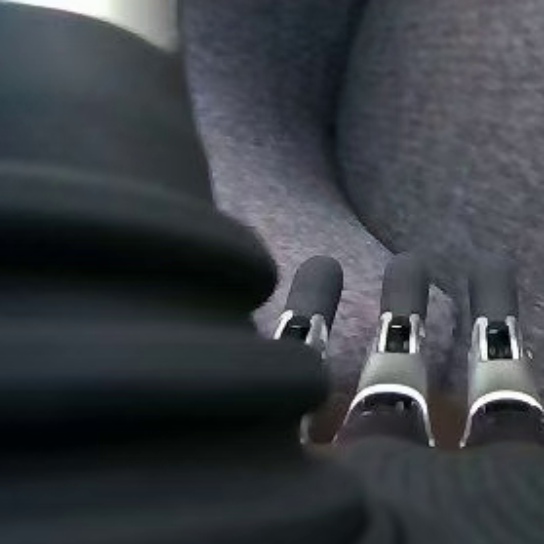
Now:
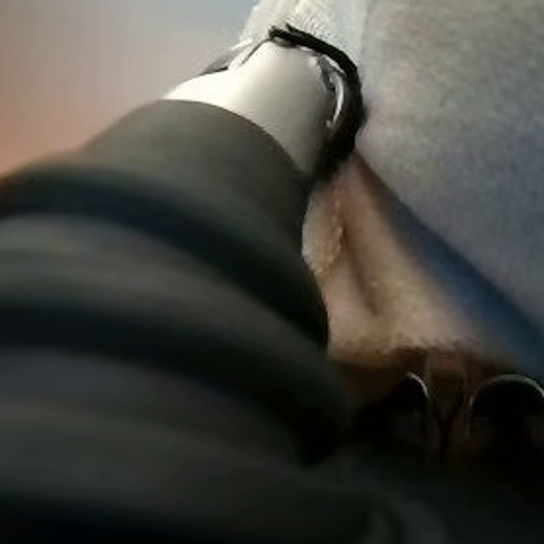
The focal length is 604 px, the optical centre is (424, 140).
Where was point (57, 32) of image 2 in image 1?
out of view
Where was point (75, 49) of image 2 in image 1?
out of view
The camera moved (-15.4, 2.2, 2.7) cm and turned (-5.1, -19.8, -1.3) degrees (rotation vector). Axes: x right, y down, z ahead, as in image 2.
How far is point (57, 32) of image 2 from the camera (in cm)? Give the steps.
In image 1: out of view, so can't triangulate
Depth ≈ 80.9 cm
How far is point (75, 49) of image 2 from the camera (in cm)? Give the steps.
In image 1: out of view, so can't triangulate
Depth ≈ 81.9 cm
